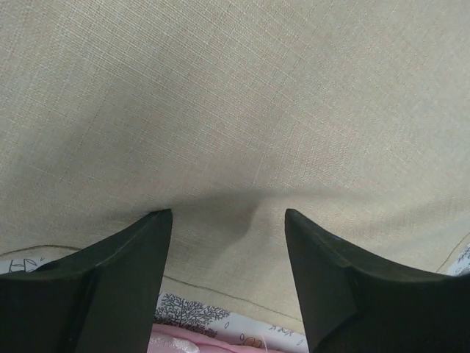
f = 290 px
Comparing distances from the fingertips to the cloth seen at column 167, row 338 and to the fabric seen at column 230, row 113, the shorter one belongs to the fabric.
